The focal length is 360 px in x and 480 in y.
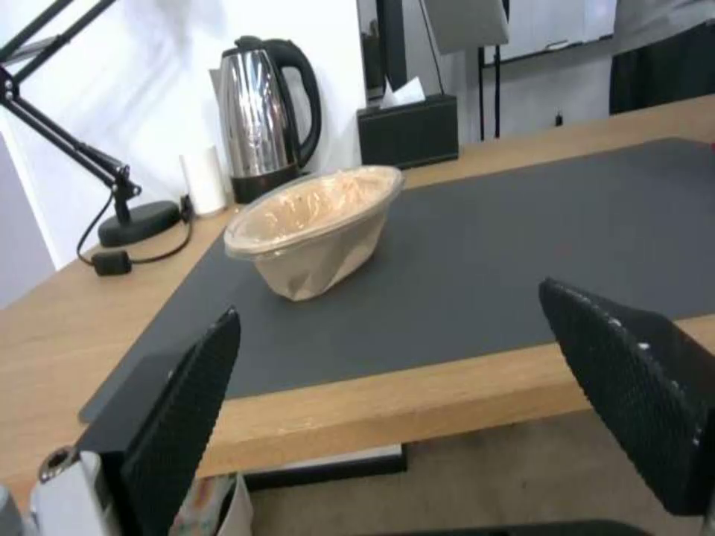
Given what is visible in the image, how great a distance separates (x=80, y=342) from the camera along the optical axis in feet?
1.265

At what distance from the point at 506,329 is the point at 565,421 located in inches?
51.09

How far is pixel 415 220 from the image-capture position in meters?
0.496

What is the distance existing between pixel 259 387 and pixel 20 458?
6.88 inches

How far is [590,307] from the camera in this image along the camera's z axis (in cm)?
9.4

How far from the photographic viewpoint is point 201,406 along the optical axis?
97 mm

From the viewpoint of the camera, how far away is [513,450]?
4.171 feet

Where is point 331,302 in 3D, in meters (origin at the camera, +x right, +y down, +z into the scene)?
(-0.025, 0.023, 0.353)

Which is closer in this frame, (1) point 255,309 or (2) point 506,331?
(2) point 506,331

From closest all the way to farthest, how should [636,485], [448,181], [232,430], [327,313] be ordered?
[232,430] → [327,313] → [448,181] → [636,485]

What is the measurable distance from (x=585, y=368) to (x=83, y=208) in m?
1.108

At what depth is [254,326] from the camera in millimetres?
344

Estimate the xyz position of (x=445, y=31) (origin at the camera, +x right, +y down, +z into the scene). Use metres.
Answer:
(0.472, -0.970, 1.937)

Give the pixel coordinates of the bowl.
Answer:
(321, 224)

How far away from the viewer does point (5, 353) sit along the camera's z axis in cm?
39.5

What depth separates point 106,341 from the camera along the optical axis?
37.9 cm

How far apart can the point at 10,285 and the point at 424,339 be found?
1.023 meters

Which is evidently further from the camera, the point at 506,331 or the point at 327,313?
the point at 327,313
